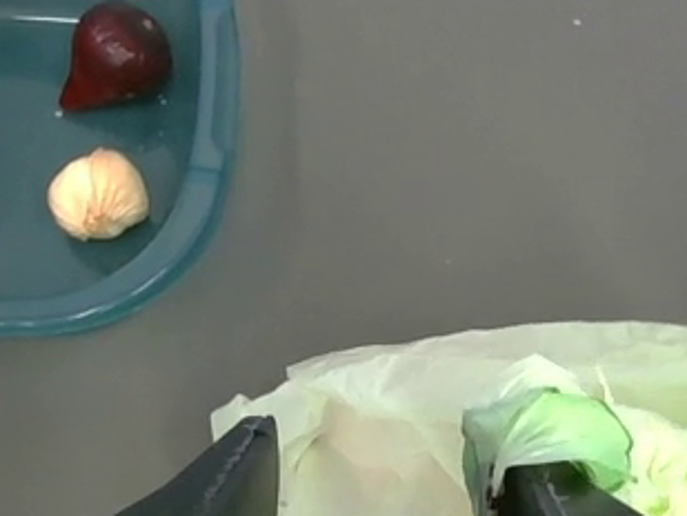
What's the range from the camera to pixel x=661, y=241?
Close to 0.484 m.

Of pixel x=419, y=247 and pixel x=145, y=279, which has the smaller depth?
That would be pixel x=145, y=279.

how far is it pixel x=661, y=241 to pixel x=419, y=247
Approximately 0.139 m.

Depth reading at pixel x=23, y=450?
About 0.410 m from the camera.

